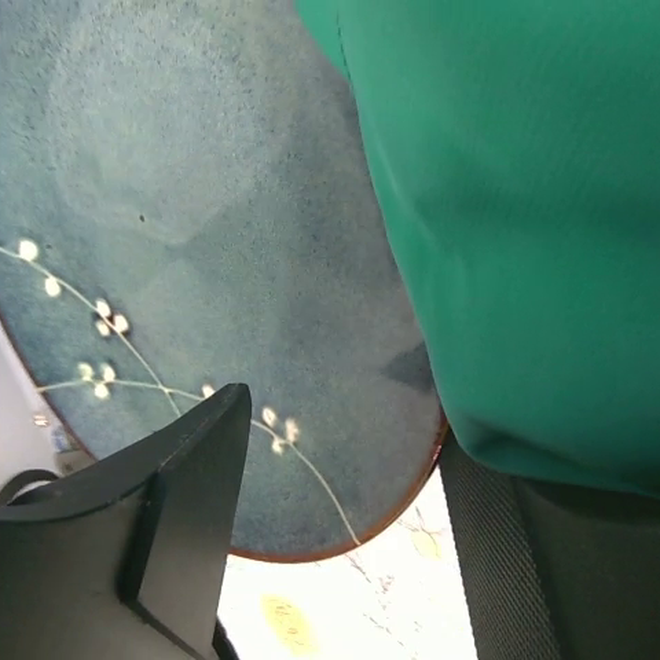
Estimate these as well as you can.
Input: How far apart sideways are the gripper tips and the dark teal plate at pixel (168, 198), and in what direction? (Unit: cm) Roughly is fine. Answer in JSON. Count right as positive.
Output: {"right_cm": -6}
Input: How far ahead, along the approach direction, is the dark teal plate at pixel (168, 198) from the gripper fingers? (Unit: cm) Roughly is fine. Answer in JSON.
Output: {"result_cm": 7}
